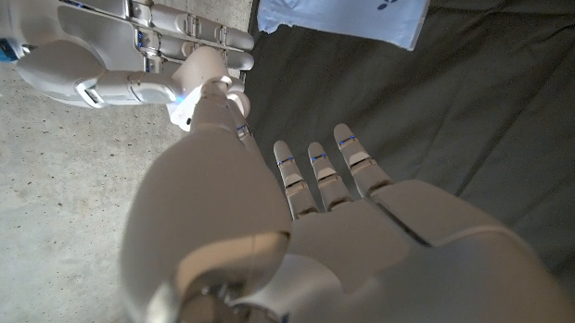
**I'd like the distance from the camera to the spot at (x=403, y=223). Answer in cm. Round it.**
Somewhere near 6 cm.

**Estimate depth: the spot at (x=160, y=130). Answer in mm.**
The depth is 740 mm.

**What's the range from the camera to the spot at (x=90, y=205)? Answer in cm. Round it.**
It's roughly 67 cm from the lens.

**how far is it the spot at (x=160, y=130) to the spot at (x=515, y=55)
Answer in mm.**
About 924 mm.

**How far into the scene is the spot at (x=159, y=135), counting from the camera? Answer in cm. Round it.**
74 cm.

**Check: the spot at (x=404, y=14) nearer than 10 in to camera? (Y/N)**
Y

